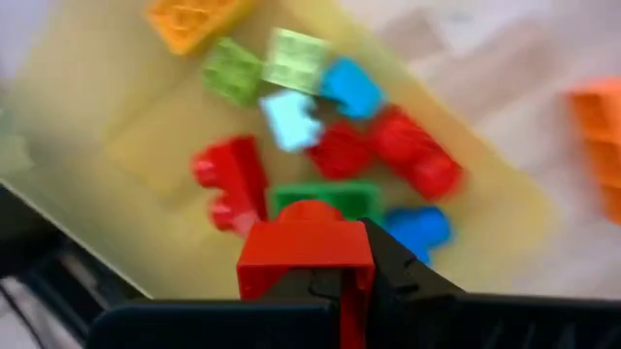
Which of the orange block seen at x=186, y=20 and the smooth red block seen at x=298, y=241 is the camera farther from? The orange block is deeper.
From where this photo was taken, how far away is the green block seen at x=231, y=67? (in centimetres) Somewhere near 19.3 cm.
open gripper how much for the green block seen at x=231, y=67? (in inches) Around 1.3 in, I'd say.
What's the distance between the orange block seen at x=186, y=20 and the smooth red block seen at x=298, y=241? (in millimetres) I get 176 mm.
